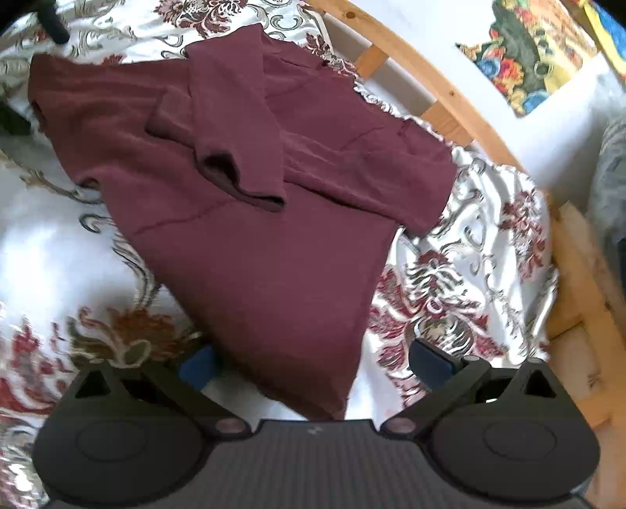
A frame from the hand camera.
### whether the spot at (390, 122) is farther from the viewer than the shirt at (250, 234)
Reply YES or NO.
YES

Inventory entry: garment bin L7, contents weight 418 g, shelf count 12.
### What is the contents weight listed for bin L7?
The listed contents weight is 418 g.

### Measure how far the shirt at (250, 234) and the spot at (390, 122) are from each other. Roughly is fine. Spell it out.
Sixteen inches

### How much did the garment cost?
I can't tell the garment's price from the photo.

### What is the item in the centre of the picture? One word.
Shirt

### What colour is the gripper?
Black and dark grey

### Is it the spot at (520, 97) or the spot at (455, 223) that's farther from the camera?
The spot at (520, 97)

